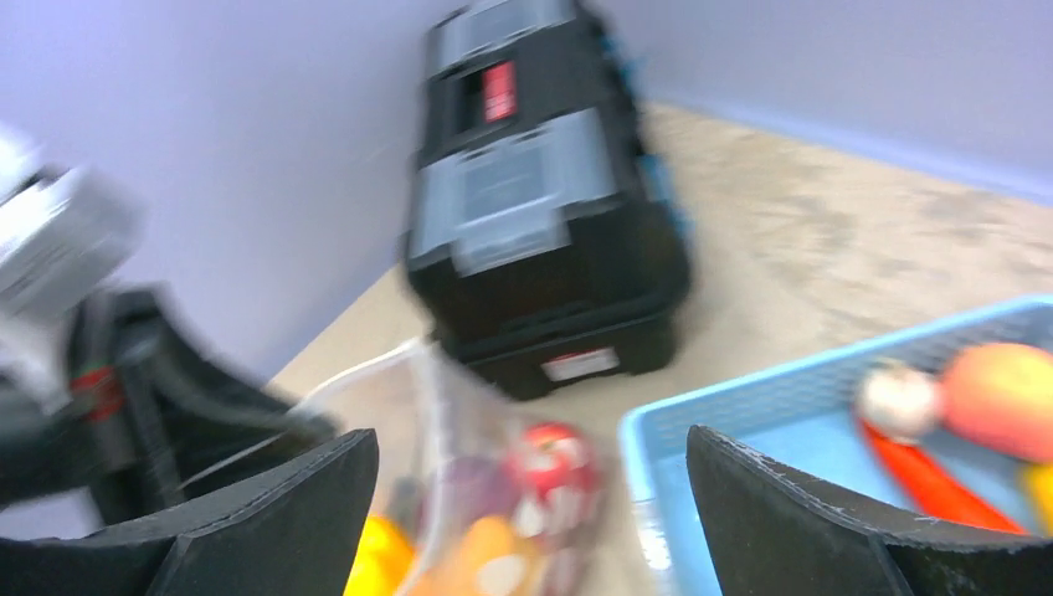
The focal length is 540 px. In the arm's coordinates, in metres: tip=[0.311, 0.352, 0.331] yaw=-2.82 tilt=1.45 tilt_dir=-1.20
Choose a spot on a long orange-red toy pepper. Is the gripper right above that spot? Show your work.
Long orange-red toy pepper: at (945, 499)
Spot straight below the gripper: below the picture
Gap right in the picture ≈ 0.176 m
Gap up in the picture ≈ 0.053 m
Picture right, in the arm's axes = (cos(yaw), sin(yaw)) = (cos(-2.82), sin(-2.82)) = (-0.949, -0.316)
Picture up, in the arm's axes = (-sin(yaw), cos(yaw)) = (0.316, -0.949)
Move = gap right · picture right + gap up · picture up = 0.176 · (-0.949, -0.316) + 0.053 · (0.316, -0.949) = (-0.150, -0.106) m
Goal = tip + move = (0.311, 0.352) + (-0.150, -0.106) = (0.161, 0.246) m
Length of the move = √((-0.150)² + (-0.106)²) = 0.184 m
Lined up (within 0.02 m)? 0.184 ≥ 0.02, so no
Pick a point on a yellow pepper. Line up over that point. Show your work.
Yellow pepper: at (385, 549)
Spot straight below the gripper: below the picture
Gap right in the picture ≈ -0.149 m
Gap up in the picture ≈ 0.028 m
Picture right, in the arm's axes = (cos(yaw), sin(yaw)) = (cos(-2.82), sin(-2.82)) = (-0.949, -0.316)
Picture up, in the arm's axes = (-sin(yaw), cos(yaw)) = (0.316, -0.949)
Move = gap right · picture right + gap up · picture up = -0.149 · (-0.949, -0.316) + 0.028 · (0.316, -0.949) = (0.150, 0.021) m
Goal = tip + move = (0.311, 0.352) + (0.150, 0.021) = (0.461, 0.373) m
Length of the move = √(0.150² + 0.021²) = 0.151 m
Lined up already (within 0.02 m)? 0.151 ≥ 0.02, so no
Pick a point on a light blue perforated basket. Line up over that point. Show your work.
Light blue perforated basket: at (780, 406)
Spot straight below the gripper: below the picture
Gap right in the picture ≈ 0.101 m
Gap up in the picture ≈ 0.136 m
Picture right, in the arm's axes = (cos(yaw), sin(yaw)) = (cos(-2.82), sin(-2.82)) = (-0.949, -0.316)
Picture up, in the arm's axes = (-sin(yaw), cos(yaw)) = (0.316, -0.949)
Move = gap right · picture right + gap up · picture up = 0.101 · (-0.949, -0.316) + 0.136 · (0.316, -0.949) = (-0.053, -0.161) m
Goal = tip + move = (0.311, 0.352) + (-0.053, -0.161) = (0.258, 0.191) m
Length of the move = √((-0.053)² + (-0.161)²) = 0.169 m
Lined up already (within 0.02 m)? 0.169 ≥ 0.02, so no
